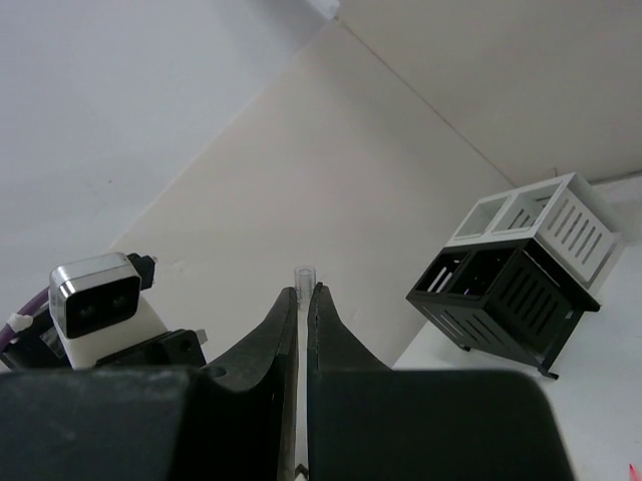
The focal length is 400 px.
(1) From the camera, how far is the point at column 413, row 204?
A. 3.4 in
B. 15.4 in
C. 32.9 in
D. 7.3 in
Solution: C
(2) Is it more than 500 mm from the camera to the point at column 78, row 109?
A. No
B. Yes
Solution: B
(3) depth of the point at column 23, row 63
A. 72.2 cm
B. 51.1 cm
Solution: A
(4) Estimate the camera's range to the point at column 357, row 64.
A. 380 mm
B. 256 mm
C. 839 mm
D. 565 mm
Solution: C
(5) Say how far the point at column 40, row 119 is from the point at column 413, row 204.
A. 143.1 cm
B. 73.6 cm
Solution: B
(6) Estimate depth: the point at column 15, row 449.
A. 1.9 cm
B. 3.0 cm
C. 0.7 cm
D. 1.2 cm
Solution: B
